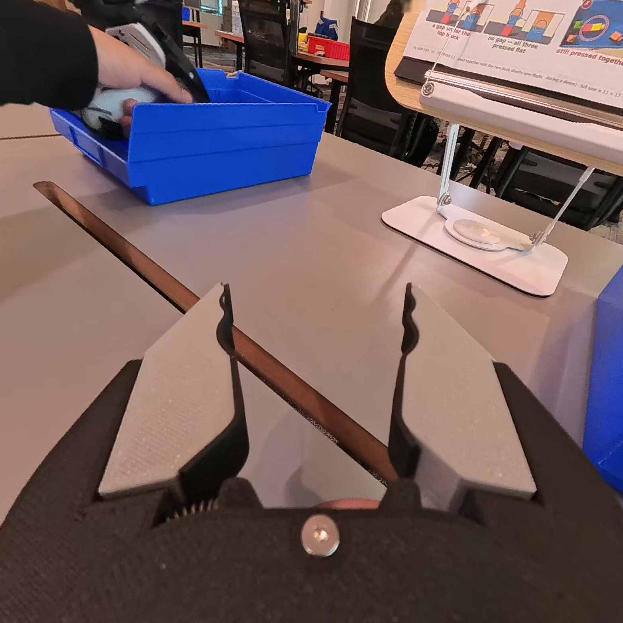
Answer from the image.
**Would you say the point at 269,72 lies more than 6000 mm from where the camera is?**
No

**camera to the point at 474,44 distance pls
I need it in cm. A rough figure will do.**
32 cm from the camera.

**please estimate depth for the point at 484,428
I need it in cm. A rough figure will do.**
About 7 cm from the camera.

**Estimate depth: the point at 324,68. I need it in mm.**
It's roughly 2493 mm from the lens.

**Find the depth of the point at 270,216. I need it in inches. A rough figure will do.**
Depth: 16 in.

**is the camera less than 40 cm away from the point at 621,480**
Yes

